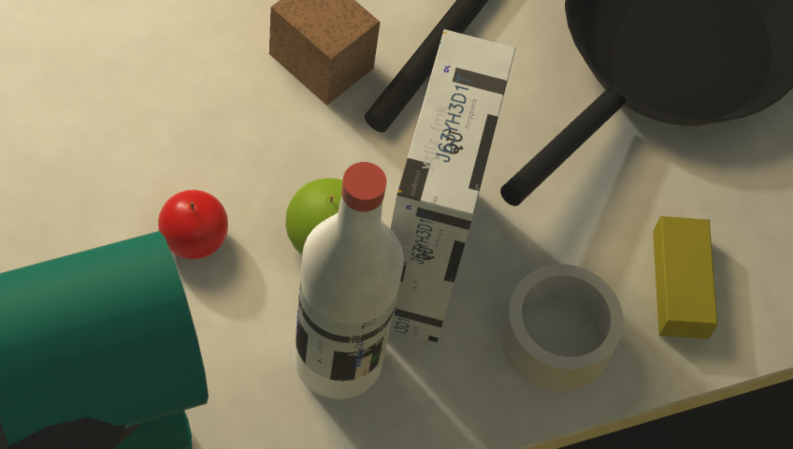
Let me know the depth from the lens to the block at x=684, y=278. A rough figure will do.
135 centimeters

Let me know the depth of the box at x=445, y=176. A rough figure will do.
114 centimeters

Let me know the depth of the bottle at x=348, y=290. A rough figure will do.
112 centimeters

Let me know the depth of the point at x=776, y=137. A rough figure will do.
146 centimeters

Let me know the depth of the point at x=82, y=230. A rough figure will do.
135 centimeters

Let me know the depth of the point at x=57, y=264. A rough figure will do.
90 centimeters

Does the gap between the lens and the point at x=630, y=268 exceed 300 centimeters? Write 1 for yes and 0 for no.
0

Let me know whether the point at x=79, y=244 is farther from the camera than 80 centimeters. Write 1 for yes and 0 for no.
1

